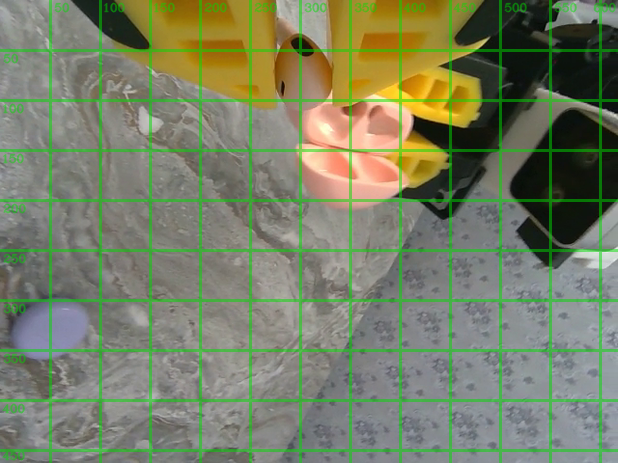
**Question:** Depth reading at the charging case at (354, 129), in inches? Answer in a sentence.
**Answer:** I'd say 5.2 inches.

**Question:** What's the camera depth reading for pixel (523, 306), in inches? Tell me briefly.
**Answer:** 24.5 inches, roughly.

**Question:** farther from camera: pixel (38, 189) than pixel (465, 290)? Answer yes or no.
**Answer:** No.

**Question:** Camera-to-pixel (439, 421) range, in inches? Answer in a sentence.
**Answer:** It's roughly 24.7 inches from the lens.

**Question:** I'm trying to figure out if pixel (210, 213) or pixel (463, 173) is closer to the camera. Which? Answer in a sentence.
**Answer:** The nearer one is pixel (463, 173).

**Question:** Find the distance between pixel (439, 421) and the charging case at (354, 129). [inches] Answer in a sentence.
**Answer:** I get 25.3 inches.

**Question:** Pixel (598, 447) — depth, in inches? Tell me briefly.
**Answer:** Approximately 20.4 inches.

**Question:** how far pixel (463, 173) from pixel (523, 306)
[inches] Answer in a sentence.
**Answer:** I'd say 21.7 inches.

